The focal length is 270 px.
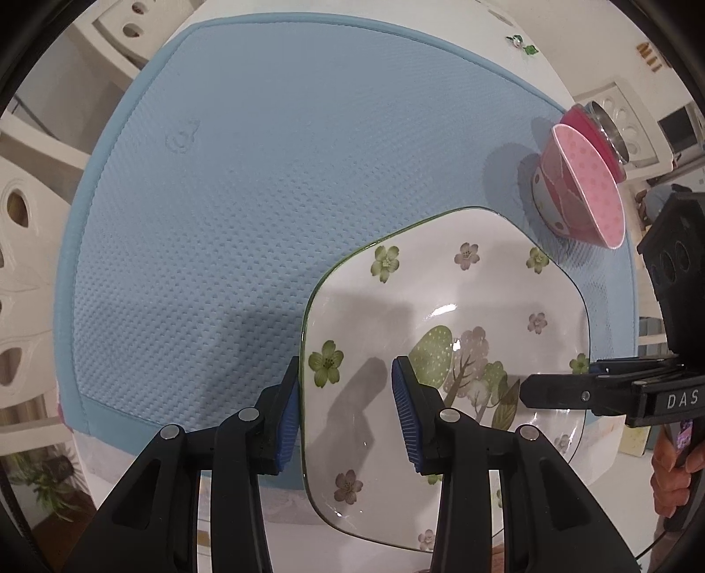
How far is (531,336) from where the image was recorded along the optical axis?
0.449 ft

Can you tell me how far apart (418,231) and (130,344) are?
0.19 m

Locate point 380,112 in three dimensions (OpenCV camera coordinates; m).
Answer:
(0.028, -0.157, 0.195)

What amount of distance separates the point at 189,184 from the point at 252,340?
0.398 ft

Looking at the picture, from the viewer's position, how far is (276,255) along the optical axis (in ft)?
0.54

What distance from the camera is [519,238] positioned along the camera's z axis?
132 millimetres

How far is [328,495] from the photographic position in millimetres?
98

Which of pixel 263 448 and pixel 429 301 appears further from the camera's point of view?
pixel 429 301

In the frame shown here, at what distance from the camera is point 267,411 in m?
0.08

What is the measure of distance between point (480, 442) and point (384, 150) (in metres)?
0.20

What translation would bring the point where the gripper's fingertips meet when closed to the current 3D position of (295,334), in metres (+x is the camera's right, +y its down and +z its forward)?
(-0.032, -0.011, 0.030)

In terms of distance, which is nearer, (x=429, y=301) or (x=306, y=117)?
(x=429, y=301)

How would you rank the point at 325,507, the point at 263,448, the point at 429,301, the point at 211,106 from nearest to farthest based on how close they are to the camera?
1. the point at 263,448
2. the point at 325,507
3. the point at 429,301
4. the point at 211,106

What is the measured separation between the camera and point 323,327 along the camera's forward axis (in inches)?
4.32

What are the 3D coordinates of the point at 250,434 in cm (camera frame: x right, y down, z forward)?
(-2.8, 4.0, 6.7)

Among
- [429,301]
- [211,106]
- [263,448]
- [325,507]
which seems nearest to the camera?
[263,448]

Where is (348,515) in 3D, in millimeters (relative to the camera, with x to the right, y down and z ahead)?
(0, 105, 97)

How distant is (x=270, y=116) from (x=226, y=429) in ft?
0.70

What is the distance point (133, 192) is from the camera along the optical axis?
0.15 m

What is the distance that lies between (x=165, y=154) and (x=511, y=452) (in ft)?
0.88

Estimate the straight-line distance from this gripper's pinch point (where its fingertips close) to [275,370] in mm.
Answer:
51

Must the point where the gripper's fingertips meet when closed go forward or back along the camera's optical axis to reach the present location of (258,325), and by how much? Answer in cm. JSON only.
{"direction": "forward", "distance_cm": 2.7}

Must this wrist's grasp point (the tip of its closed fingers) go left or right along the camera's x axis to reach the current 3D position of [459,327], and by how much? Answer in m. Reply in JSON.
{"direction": "right", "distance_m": 0.059}

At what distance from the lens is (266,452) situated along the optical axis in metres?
0.06

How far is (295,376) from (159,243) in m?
0.14

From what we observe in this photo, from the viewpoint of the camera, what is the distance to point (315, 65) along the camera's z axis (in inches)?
7.47

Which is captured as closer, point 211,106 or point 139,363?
point 139,363
